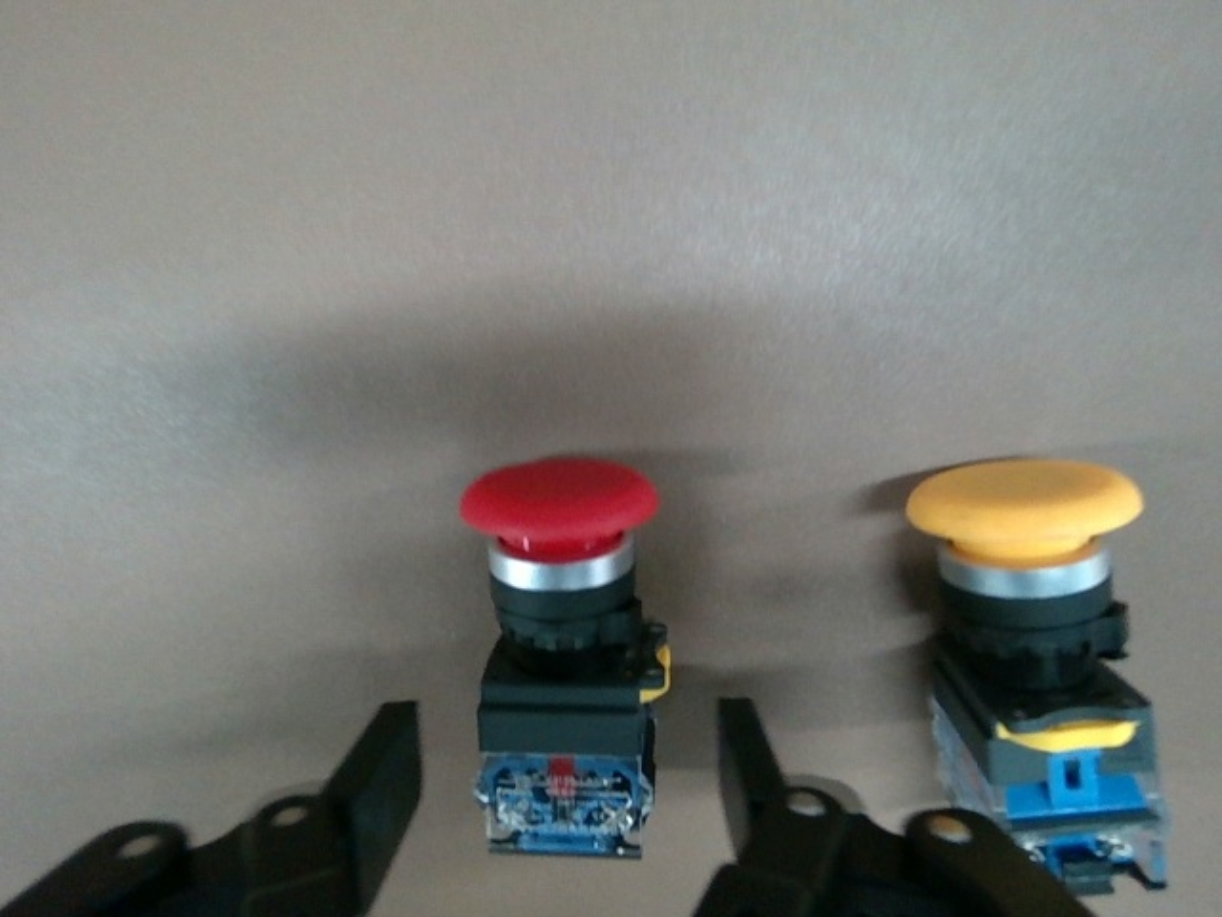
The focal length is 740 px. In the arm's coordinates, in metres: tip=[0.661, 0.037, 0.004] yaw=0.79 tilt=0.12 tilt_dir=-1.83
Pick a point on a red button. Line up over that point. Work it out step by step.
Red button: at (558, 650)
Spot straight below the gripper: (566, 730)
Error right in the image ≈ 0.002 m
Error up in the image ≈ 0.025 m
Image right, in the arm's axes = (cos(yaw), sin(yaw)) = (cos(0.79), sin(0.79)) = (0.704, 0.710)
Image up, in the arm's axes = (-sin(yaw), cos(yaw)) = (-0.710, 0.704)
Move = error right · image right + error up · image up = 0.002 · (0.704, 0.710) + 0.025 · (-0.710, 0.704) = (-0.016, 0.019) m
New position = tip + move = (0.661, 0.037) + (-0.016, 0.019) = (0.645, 0.056) m
Distance to move = √((-0.016)² + 0.019²) = 0.025 m
Lined up already (within 0.02 m)? 0.025 ≥ 0.02, so no
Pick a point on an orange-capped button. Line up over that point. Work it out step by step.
Orange-capped button: at (1032, 650)
Spot straight below the gripper: (566, 730)
Error right in the image ≈ 0.089 m
Error up in the image ≈ 0.029 m
Image right, in the arm's axes = (cos(yaw), sin(yaw)) = (cos(0.79), sin(0.79)) = (0.704, 0.710)
Image up, in the arm's axes = (-sin(yaw), cos(yaw)) = (-0.710, 0.704)
Move = error right · image right + error up · image up = 0.089 · (0.704, 0.710) + 0.029 · (-0.710, 0.704) = (0.042, 0.084) m
New position = tip + move = (0.661, 0.037) + (0.042, 0.084) = (0.703, 0.121) m
Distance to move = √(0.042² + 0.084²) = 0.094 m
Lined up already (within 0.02 m)? 0.094 ≥ 0.02, so no
